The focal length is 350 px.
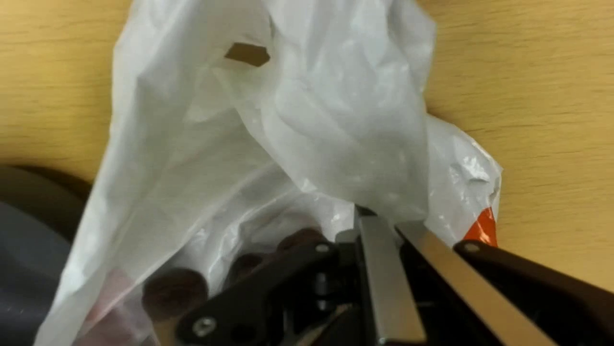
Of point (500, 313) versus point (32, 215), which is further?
point (32, 215)

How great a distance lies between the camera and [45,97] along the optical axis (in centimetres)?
20.4

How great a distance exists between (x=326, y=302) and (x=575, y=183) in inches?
9.05

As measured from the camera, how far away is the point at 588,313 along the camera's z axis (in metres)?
0.09

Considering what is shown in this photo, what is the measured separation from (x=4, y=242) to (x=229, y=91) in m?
0.19

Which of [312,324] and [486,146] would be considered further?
[486,146]

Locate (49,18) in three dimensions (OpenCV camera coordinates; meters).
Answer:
(-0.137, -0.083, 0.187)

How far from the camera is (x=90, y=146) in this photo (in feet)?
0.72

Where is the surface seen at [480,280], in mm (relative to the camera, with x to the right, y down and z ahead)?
(47, 29, 96)

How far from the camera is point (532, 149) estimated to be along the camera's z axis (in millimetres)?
239

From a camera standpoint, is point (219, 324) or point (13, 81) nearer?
point (219, 324)

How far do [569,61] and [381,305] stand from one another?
0.708ft

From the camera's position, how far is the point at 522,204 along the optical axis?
0.846ft

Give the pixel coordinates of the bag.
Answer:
(336, 115)

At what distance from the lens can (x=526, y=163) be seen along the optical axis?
9.57 inches

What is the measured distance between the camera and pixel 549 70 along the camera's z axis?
0.22m

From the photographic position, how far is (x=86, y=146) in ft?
0.72

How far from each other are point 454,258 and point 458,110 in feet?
0.47
